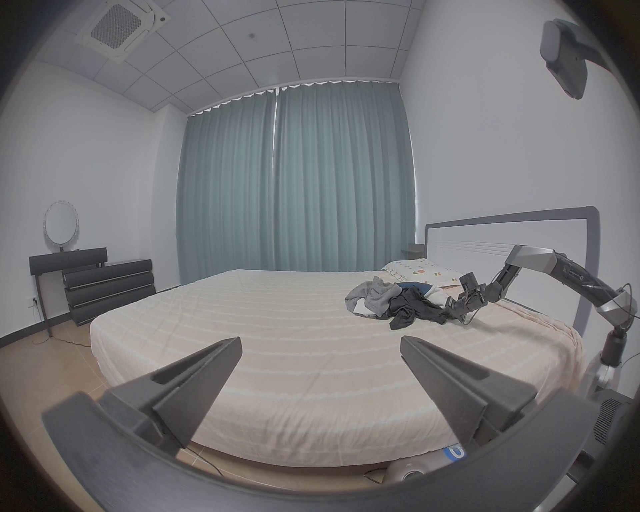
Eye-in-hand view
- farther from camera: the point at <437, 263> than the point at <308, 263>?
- no
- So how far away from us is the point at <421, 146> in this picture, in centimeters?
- roughly 148 cm
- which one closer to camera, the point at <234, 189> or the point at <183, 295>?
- the point at <183, 295>
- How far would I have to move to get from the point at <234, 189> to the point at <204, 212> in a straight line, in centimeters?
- roughly 56 cm
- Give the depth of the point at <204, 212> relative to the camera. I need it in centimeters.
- roughly 211 cm
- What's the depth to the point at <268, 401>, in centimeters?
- roughly 29 cm
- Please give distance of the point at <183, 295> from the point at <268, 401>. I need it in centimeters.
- roughly 93 cm
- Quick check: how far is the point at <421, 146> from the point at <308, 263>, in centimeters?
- roughly 182 cm
